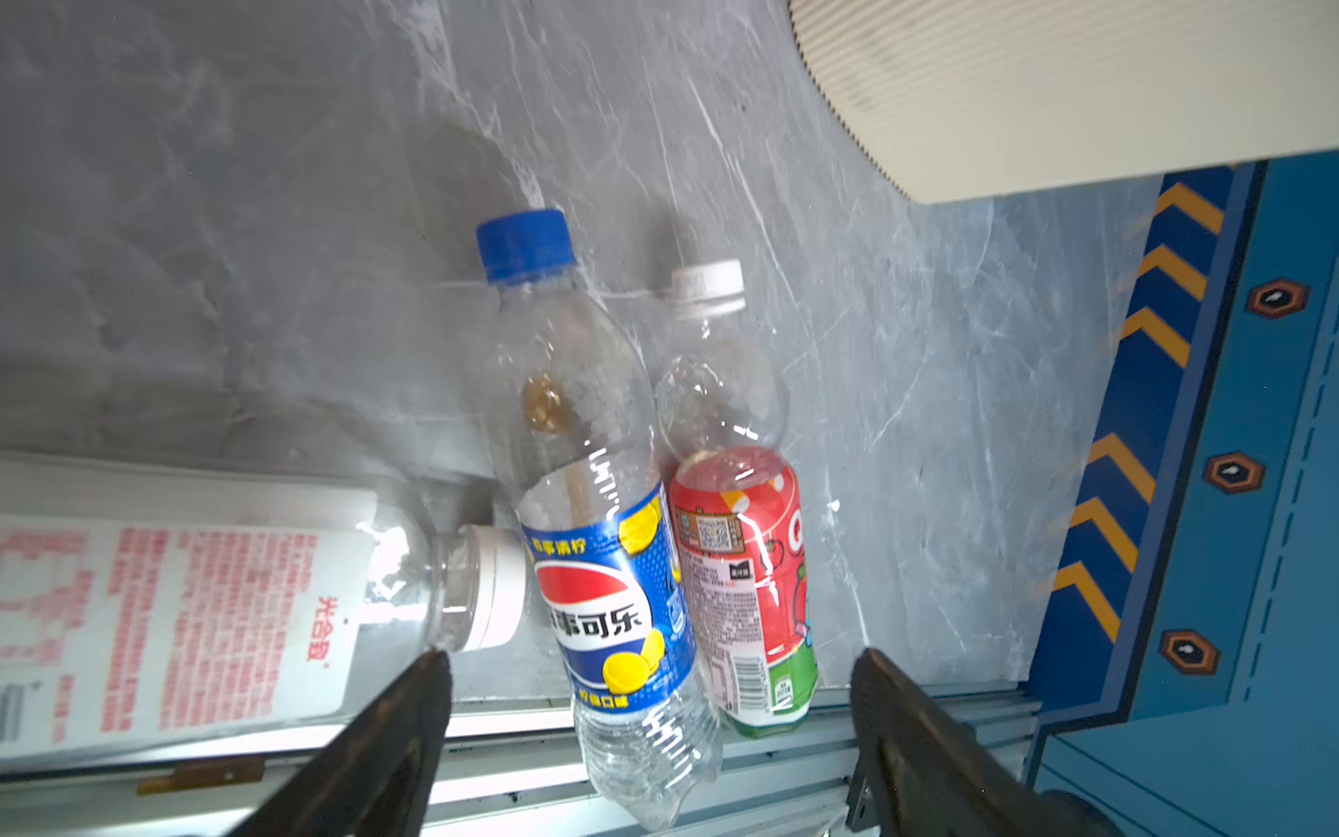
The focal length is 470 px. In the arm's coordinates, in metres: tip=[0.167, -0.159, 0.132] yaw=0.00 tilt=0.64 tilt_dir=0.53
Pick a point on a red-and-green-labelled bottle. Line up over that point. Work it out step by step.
Red-and-green-labelled bottle: pixel (747, 579)
Spot straight below the gripper: (505, 519)
Error right in the image ~ 0.095 m
Error up in the image ~ -0.036 m
Image right, in the arm's axes = (cos(yaw), sin(yaw)) = (cos(0.00), sin(0.00)) = (1.000, 0.000)
Image up, in the arm's axes = (-sin(yaw), cos(yaw)) = (0.000, 1.000)
Move = error right * image right + error up * image up = 0.095 * (1.000, 0.000) + (-0.036) * (0.000, 1.000) = (0.095, -0.036) m
New position = tip + move = (0.167, -0.159) + (0.095, -0.036) = (0.262, -0.195) m
Length of the move = sqrt(0.095**2 + (-0.036)**2) = 0.102 m
Lined up already (within 0.02 m)? 0.102 >= 0.02, so no
